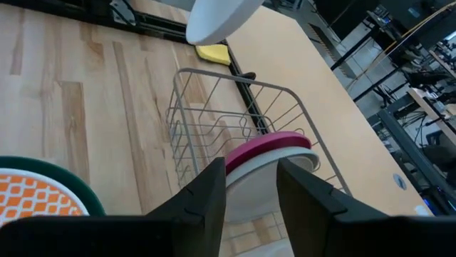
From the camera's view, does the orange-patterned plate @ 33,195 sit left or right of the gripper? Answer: Left
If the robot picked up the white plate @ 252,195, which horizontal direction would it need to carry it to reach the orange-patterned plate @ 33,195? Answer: Left
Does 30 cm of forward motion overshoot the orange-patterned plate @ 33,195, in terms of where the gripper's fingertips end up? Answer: Yes
